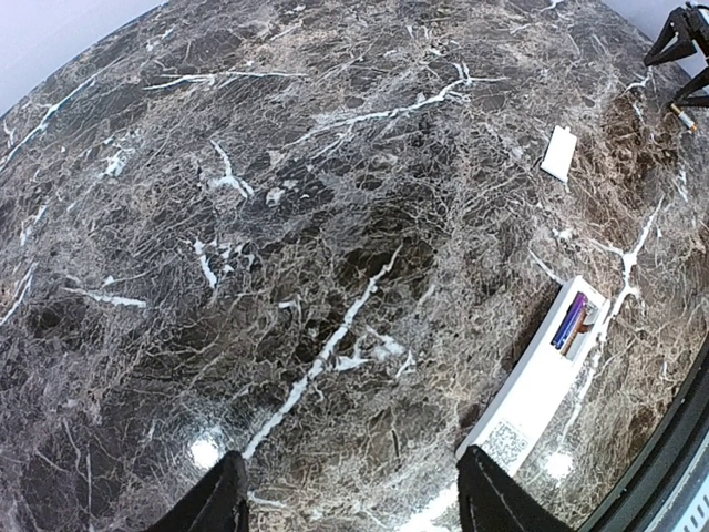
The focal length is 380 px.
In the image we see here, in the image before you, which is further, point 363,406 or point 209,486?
point 363,406

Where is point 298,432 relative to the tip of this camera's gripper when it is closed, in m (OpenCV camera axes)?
(-0.031, 0.047, 0.126)

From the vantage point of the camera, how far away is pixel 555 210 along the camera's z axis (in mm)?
269

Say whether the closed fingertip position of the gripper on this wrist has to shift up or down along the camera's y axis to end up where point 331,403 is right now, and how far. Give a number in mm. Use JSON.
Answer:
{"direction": "down", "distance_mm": 30}

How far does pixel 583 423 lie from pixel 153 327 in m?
0.308

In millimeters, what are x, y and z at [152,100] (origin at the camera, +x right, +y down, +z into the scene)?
(-188, -163, 315)

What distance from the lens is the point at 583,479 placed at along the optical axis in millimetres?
200

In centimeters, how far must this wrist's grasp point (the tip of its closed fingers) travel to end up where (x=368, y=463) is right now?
13.6

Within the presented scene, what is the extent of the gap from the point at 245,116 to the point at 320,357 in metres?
0.209

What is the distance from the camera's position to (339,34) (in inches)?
13.42

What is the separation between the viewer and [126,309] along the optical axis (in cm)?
24.5

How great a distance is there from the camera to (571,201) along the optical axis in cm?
27.3

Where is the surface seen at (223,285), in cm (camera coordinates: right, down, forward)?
(-8.3, 1.2, 25.1)

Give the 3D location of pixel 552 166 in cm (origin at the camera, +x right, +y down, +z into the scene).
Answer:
(17.6, -8.5, 28.2)

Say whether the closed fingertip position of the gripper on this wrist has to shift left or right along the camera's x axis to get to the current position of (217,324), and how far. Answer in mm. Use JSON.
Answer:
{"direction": "left", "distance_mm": 87}

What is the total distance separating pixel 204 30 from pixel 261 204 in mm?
255

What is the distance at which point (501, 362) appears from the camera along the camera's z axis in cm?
23.1

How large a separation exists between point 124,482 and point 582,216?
399mm

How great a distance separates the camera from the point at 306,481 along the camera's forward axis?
207 millimetres

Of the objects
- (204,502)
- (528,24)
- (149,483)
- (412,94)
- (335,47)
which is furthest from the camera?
(528,24)

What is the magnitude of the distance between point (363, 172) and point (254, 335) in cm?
14.2

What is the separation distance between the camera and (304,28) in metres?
0.346

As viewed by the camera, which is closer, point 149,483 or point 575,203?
point 149,483

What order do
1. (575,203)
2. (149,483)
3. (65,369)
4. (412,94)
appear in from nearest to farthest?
(149,483) → (65,369) → (575,203) → (412,94)

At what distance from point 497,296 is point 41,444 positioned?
362 millimetres

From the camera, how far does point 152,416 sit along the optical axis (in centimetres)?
21.9

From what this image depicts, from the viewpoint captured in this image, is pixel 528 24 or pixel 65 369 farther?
pixel 528 24
